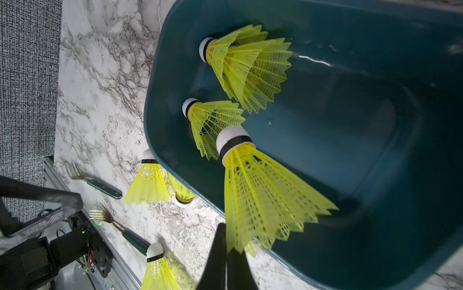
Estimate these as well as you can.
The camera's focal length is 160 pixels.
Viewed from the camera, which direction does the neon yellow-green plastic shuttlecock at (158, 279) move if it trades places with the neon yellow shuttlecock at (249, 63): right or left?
Right.
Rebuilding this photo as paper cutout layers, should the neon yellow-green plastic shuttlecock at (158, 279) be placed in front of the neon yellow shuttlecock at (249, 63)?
No.
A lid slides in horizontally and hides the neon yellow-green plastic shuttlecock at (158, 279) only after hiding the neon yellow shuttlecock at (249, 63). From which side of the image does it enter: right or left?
Right.
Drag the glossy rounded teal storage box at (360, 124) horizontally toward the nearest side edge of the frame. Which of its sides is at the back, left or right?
Left.
